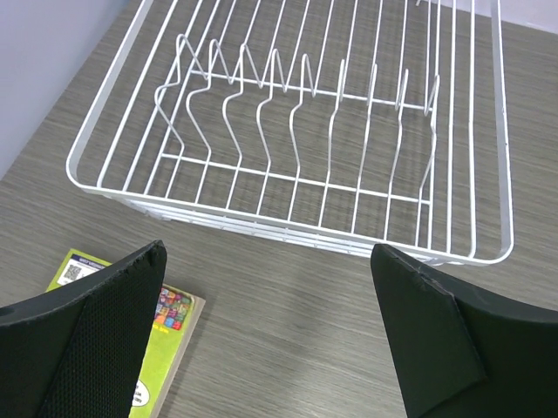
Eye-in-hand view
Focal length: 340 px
[request] How far into the scene is point x=414, y=99, counting from the camera?
[reply] 40cm.
[request] Please tell me the depth of point x=445, y=238 as seen from the camera.
[reply] 34cm.
[request] How far into the scene is point x=377, y=136, counting from the camera?
[reply] 38cm.
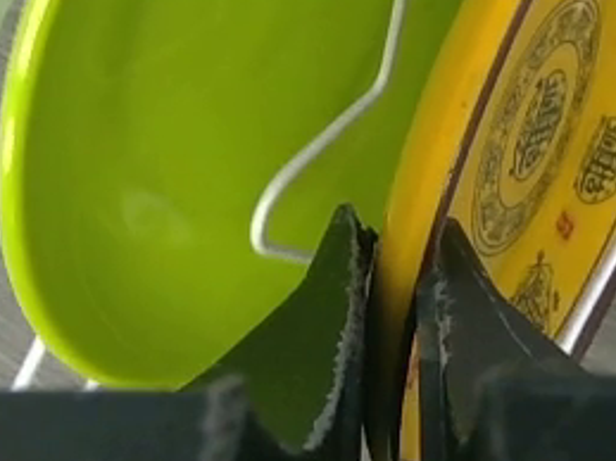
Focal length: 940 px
[request] How far into the scene is point x=246, y=210, counting from the camera?
[reply] 19cm.
[request] Please tell me the depth of point x=574, y=143 as seen from the camera.
[reply] 20cm.
[request] How far into the scene is point x=500, y=234, counting from the camera?
[reply] 19cm.
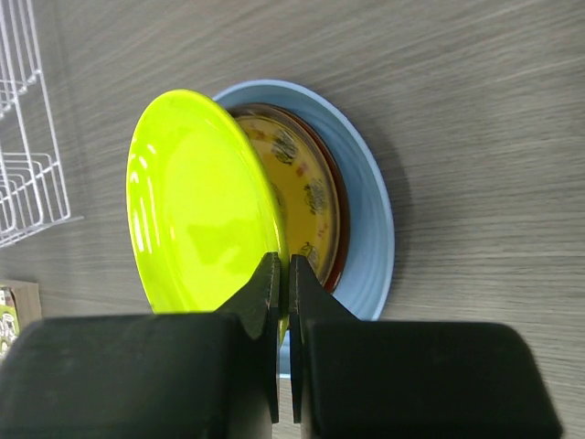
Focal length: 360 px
[request] How far into the scene is point x=54, y=157, counting from the camera?
[reply] 46cm.
[request] Please tell me the depth of point x=176, y=375 as seen from the camera.
[reply] 3cm.
[request] How far into the scene is point x=26, y=19, counting from the camera?
[reply] 46cm.
